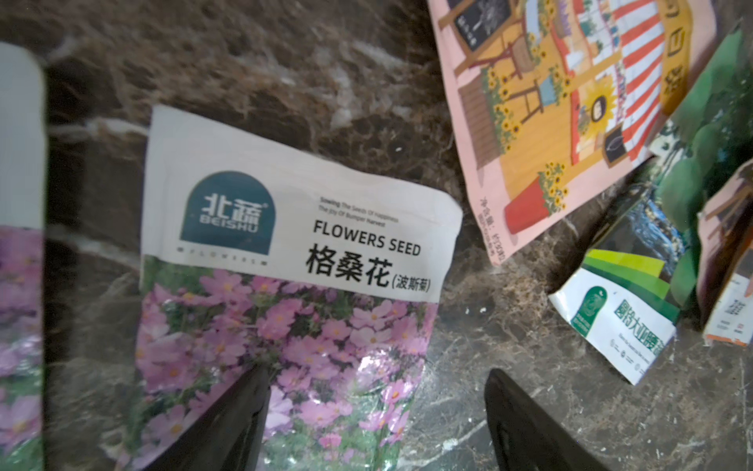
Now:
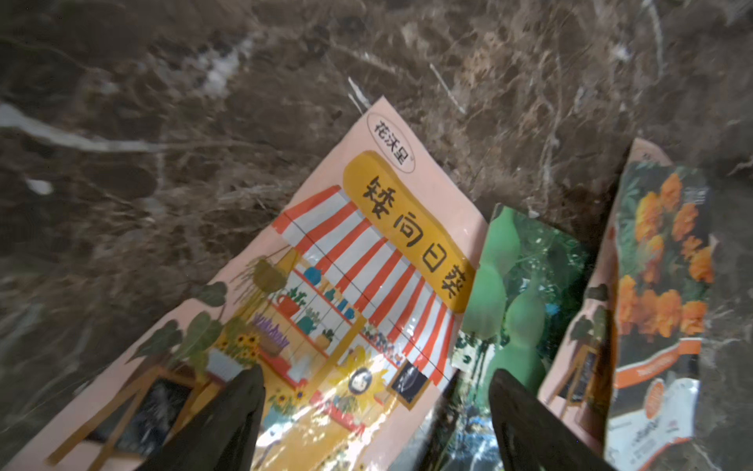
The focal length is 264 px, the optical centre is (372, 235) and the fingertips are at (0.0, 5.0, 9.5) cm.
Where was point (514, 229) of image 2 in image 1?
[737, 55]
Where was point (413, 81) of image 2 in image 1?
out of view
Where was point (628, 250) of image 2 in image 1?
out of view
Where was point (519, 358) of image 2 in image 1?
[690, 178]
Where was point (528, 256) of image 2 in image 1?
[733, 89]
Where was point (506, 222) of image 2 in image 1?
[733, 46]
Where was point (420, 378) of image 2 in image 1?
[622, 148]
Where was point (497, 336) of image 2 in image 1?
[687, 145]
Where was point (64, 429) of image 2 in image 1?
out of view
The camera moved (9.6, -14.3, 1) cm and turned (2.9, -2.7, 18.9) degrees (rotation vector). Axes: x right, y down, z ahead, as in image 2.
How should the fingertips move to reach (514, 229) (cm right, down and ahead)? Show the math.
In image 1: (737, 55)
Lens distortion: small
Corrected for the turn = (737, 55) rotated by (-2.9, 2.7, -18.9) degrees = (678, -47)
Parallax in y = -47 − 229 = -276 px
Pixels from centre = -47 − 235 = -282 px
Depth = (focal length × move down − pixels from centre × move ahead) / parallax = (264 × (-14.3) − (-282) × 1) / (-276) = (-3775.2 − (-282)) / (-276) = -3493.2 / (-276) = 12.7 cm
Right of the camera = (x − centre x) × depth / focal length = (514 − 372) × 12.7 / 264 = 6.8 cm
Down from the camera = (y − centre y) × depth / focal length = (229 − 235) × 12.7 / 264 = -0.3 cm
Offset = (right, down, depth) − fingertips = (6.8, -0.3, 12.7) − (0.0, 5.0, 9.5) = (6.8, -5.3, 3.2) cm
Would the fingertips close on that exact spot? no
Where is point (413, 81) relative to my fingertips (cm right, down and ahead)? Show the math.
In image 1: out of view, so can't triangulate
Depth by eye ≈ 12.4 cm
Right of the camera ≈ 1.9 cm
Down from the camera ≈ -6.8 cm
Offset = (right, down, depth) − fingertips = (1.9, -6.8, 12.4) − (0.0, 5.0, 9.5) = (1.9, -11.8, 2.9) cm
Would the fingertips close on that exact spot? no
